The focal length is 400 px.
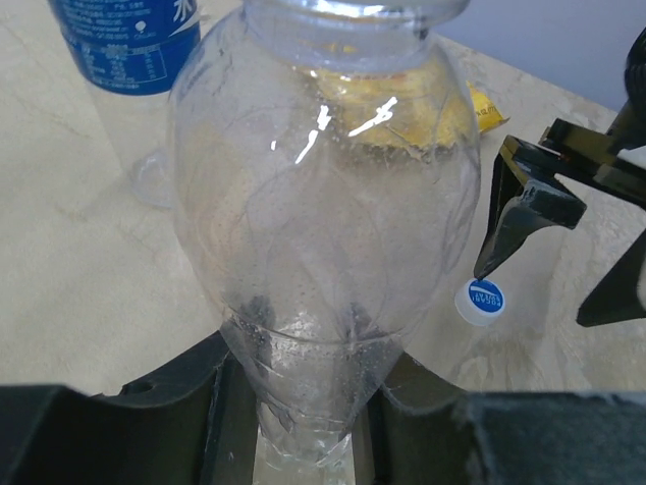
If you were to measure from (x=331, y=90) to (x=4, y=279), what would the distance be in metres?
0.26

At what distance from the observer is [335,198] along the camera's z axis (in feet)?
0.93

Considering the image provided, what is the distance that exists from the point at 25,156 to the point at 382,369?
314 mm

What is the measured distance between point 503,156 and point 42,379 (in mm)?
274

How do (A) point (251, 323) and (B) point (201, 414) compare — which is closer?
(B) point (201, 414)

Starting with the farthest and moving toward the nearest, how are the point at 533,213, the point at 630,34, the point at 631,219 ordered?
1. the point at 630,34
2. the point at 631,219
3. the point at 533,213

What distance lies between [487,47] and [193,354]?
0.57 m

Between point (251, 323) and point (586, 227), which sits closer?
point (251, 323)

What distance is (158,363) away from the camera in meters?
0.22

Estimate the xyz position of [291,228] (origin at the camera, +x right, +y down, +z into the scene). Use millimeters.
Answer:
(-20, -9, 264)

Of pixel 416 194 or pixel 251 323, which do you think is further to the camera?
pixel 416 194

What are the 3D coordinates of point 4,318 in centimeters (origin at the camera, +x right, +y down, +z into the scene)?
(-17.5, 4.2, 21.8)

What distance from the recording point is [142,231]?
264mm

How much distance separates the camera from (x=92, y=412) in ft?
0.13

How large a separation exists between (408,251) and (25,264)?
0.24 metres

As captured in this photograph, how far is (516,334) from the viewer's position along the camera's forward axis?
0.27 metres

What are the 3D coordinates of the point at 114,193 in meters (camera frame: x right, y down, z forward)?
(-0.145, -0.034, 0.278)

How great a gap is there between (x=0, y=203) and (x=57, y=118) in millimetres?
87

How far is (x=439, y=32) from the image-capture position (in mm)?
536

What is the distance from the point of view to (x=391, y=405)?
0.06 metres

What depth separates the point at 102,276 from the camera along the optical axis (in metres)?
0.24

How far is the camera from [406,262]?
0.888ft

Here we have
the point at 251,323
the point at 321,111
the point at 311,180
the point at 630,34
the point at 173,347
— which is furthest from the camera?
the point at 630,34
